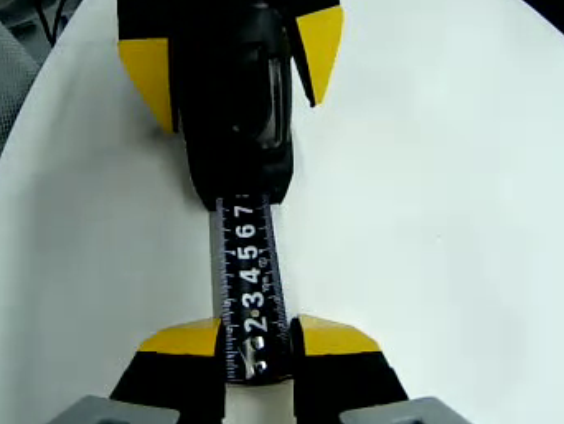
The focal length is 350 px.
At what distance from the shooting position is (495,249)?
15.2 centimetres

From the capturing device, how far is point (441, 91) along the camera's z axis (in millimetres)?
211

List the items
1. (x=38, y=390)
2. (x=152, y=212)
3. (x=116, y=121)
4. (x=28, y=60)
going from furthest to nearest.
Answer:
(x=28, y=60), (x=116, y=121), (x=152, y=212), (x=38, y=390)

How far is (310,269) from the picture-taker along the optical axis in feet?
0.48

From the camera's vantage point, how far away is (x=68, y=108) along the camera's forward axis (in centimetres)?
19.5

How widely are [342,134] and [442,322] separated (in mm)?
111

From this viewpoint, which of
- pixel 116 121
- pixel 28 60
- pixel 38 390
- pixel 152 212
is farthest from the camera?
pixel 28 60

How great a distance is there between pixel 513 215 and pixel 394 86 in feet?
0.37

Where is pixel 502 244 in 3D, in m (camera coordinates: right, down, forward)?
(0.113, 0.021, 0.154)

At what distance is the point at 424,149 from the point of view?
0.604ft

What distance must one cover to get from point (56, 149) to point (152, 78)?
9.6 centimetres

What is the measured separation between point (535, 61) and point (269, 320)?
12.79 inches

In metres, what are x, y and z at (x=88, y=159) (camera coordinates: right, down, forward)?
(-0.108, -0.027, 0.174)

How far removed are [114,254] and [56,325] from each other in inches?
1.74

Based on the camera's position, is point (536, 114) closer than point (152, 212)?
No

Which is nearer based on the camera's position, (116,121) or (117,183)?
(117,183)

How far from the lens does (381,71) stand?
0.22 meters

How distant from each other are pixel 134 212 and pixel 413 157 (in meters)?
0.15

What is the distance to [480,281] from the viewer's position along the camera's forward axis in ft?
0.47

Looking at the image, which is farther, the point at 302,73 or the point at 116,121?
the point at 116,121

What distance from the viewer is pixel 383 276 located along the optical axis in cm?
14.6

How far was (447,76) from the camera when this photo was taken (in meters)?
0.22

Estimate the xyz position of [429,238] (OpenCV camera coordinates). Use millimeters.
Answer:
(70, 14, 156)
